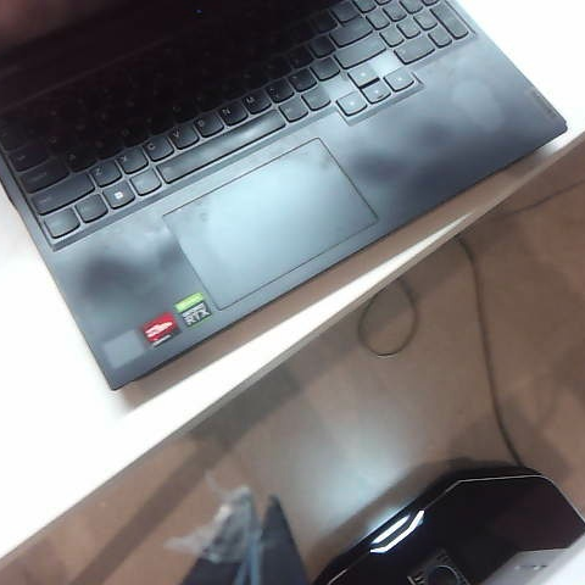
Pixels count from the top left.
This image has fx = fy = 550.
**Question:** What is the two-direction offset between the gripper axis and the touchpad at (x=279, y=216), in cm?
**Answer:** Move the gripper 1.4 cm to the left and 5.2 cm down.

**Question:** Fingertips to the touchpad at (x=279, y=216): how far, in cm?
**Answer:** Close to 28.2 cm.

